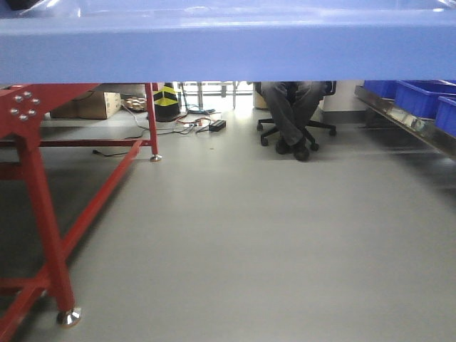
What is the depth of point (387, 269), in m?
1.376
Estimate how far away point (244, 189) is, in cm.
206.3
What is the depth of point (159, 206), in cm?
185.9
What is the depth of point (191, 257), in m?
1.495
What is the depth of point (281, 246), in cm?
152.7
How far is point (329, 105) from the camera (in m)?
3.036
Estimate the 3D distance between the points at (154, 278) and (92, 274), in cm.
26.0
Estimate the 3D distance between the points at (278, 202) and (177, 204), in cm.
54.3
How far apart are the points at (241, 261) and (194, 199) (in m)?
0.572
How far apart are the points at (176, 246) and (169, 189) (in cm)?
54.2
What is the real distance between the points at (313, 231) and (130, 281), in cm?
84.3
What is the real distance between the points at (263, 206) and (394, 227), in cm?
63.2
